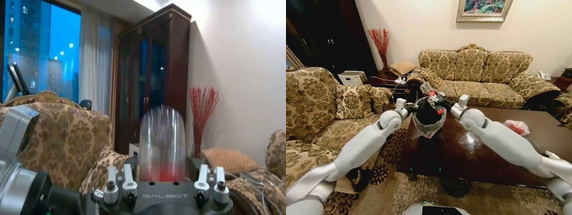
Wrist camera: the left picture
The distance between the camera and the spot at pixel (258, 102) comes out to 5.6 ft.
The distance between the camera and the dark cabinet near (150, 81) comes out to 8.5 ft.
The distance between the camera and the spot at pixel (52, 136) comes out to 4.0 ft.
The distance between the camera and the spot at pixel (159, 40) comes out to 8.0 ft.
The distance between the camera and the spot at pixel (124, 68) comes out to 10.8 ft.
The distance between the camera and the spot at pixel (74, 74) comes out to 11.1 ft.
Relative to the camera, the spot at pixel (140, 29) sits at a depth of 9.2 ft.
